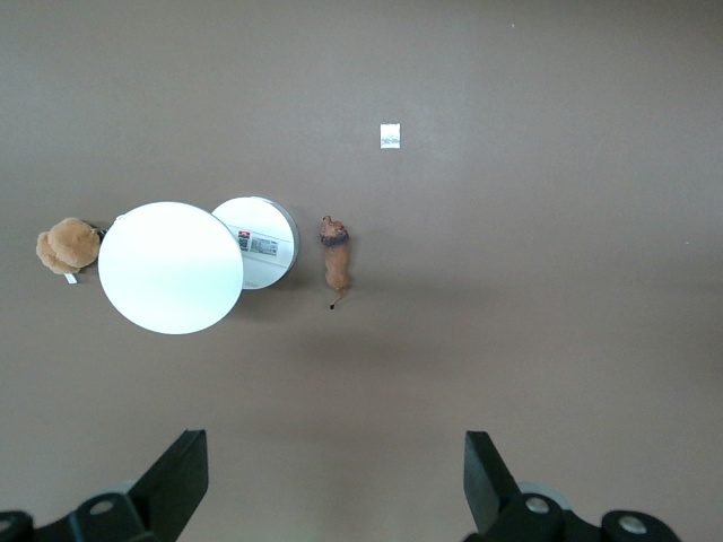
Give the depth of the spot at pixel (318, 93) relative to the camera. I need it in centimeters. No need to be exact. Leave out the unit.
55
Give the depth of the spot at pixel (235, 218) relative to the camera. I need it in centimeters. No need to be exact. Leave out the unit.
55
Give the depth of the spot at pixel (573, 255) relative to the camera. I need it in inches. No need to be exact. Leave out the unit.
23
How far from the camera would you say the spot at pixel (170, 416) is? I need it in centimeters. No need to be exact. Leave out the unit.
64
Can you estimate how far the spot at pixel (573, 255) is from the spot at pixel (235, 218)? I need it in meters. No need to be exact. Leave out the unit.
0.44
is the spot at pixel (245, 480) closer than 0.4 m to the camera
no
